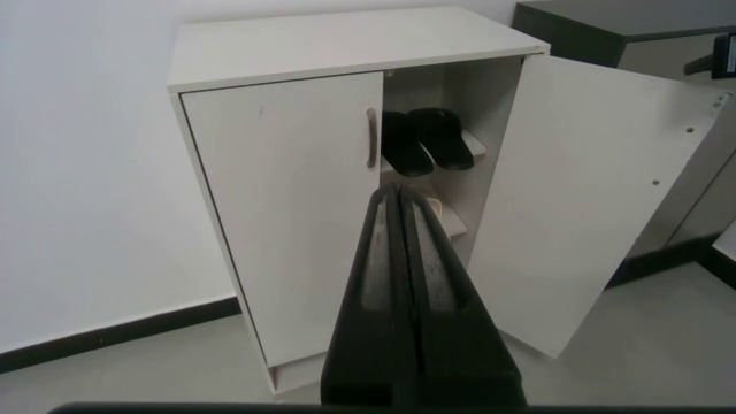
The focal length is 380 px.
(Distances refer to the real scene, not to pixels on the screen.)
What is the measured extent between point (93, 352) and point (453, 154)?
0.890 m

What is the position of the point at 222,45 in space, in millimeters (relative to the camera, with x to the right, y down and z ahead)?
(-169, -196, 446)

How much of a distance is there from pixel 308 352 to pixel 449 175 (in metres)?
0.441

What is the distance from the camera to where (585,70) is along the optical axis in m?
0.443

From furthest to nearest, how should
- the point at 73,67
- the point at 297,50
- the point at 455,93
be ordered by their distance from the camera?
the point at 455,93 > the point at 73,67 > the point at 297,50

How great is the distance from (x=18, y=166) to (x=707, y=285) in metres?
1.574

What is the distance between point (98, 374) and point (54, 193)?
43.2 cm

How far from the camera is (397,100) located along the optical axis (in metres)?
0.713

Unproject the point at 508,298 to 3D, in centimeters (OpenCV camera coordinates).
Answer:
(27.3, 16.6, 71.1)

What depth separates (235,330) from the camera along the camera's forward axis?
0.890 metres

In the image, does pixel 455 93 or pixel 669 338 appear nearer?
pixel 455 93

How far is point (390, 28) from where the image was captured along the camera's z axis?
1.676ft

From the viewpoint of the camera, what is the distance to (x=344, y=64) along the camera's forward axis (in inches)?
15.47

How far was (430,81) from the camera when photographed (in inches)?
27.93

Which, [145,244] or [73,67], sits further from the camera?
[145,244]

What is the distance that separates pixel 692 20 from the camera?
57.8 centimetres

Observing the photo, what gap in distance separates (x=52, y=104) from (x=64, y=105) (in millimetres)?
15

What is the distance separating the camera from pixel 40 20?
488mm

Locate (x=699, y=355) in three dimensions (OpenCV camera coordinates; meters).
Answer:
(0.806, 0.349, 0.898)

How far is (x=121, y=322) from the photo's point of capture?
0.834 metres

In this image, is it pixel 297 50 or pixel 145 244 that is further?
pixel 145 244

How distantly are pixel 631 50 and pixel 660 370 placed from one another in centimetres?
76.4

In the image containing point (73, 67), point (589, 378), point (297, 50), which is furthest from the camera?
point (589, 378)
